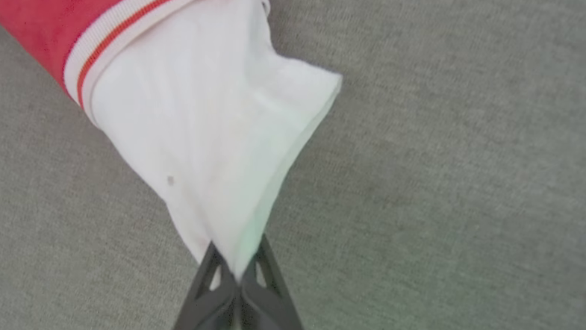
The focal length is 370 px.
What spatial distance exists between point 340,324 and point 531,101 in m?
0.114

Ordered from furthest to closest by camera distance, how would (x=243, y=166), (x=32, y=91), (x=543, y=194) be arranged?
(x=32, y=91), (x=543, y=194), (x=243, y=166)

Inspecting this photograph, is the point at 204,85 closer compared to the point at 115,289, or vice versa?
the point at 204,85

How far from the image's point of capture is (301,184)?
0.160 meters

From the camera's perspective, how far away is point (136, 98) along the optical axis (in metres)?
0.110

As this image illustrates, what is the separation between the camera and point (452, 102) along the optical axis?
6.28 inches

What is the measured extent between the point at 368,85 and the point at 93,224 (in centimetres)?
14.4

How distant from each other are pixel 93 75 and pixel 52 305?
132 millimetres

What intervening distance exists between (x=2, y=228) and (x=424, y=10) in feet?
0.769

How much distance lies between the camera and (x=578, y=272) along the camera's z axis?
0.148m

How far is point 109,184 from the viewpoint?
0.170m

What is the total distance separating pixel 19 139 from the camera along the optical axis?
179 mm

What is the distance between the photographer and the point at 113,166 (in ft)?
0.560

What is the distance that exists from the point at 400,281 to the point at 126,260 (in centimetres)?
12.2

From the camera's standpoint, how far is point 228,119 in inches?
4.07

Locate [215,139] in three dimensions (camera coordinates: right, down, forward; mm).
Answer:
(-22, -7, 102)

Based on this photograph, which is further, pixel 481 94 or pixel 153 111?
pixel 481 94

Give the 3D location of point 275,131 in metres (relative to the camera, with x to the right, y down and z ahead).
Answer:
(-0.005, -0.009, 0.103)

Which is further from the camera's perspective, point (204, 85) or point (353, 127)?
point (353, 127)

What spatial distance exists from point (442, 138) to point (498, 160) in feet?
0.070

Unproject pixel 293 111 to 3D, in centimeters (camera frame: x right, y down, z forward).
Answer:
(0.0, -1.5, 10.7)

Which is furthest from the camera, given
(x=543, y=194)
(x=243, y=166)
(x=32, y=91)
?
(x=32, y=91)

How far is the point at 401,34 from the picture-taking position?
166mm
